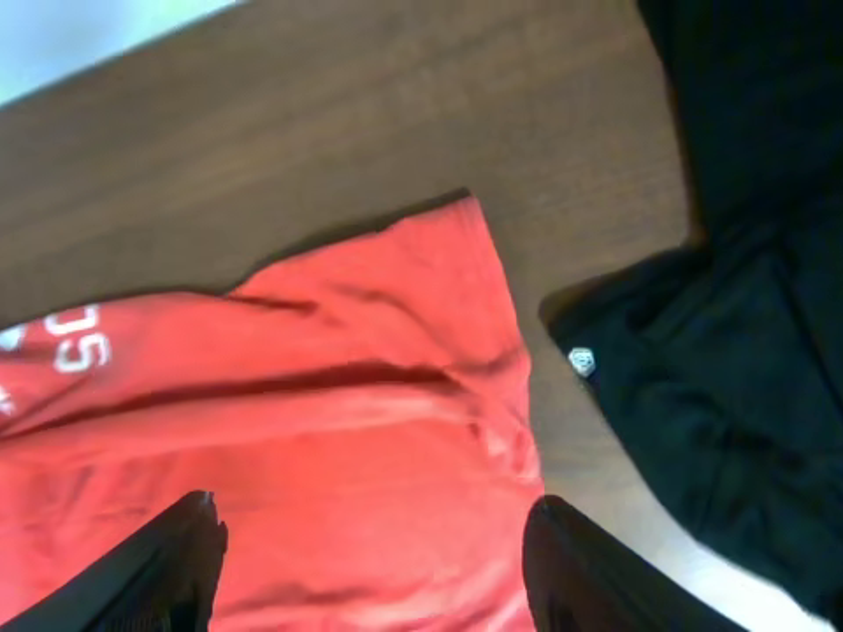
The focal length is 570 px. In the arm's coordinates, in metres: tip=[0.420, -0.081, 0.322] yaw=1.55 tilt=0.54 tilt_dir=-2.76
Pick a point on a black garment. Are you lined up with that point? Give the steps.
Black garment: at (764, 301)
Where the gripper would land: (475, 391)
Error right in the image: about 0.183 m
Error up in the image: about 0.062 m
Image right, in the arm's axes = (cos(yaw), sin(yaw)) = (cos(1.55), sin(1.55)) = (0.021, 1.000)
Image up, in the arm's axes = (-sin(yaw), cos(yaw)) = (-1.000, 0.021)
Move = error right * image right + error up * image up = 0.183 * (0.021, 1.000) + 0.062 * (-1.000, 0.021) = (-0.058, 0.184) m
Goal = tip + move = (0.420, -0.081) + (-0.058, 0.184) = (0.362, 0.103) m
Length of the move = sqrt((-0.058)^2 + 0.184^2) = 0.193 m
Lined up (within 0.02 m)? 0.193 >= 0.02, so no
